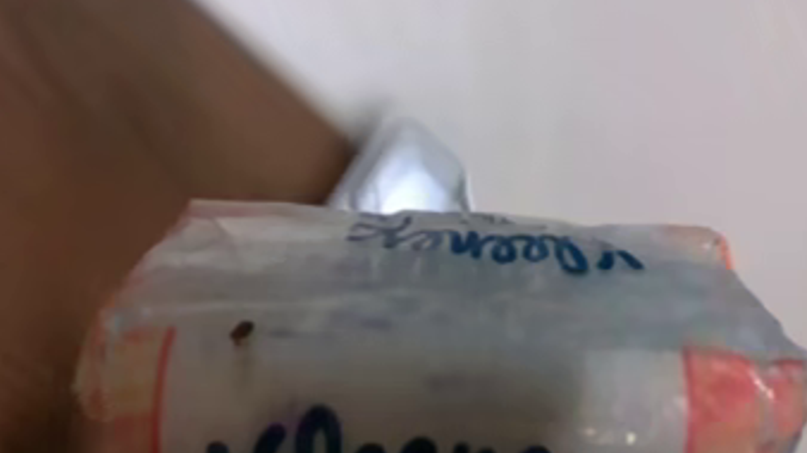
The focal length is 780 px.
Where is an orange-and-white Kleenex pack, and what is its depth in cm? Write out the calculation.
Location: (454, 411)
Endpoints: (110, 434), (793, 440)
Span in pixels = √((793 - 110)² + (440 - 434)²) = 683 px
True span ≈ 5.4 cm
Distance = focal length · true span / span in pixels = 780 · 5.4 / 683 = 6.2 cm
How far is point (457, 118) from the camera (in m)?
0.581
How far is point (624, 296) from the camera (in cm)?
6.5
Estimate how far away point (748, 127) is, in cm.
51.8
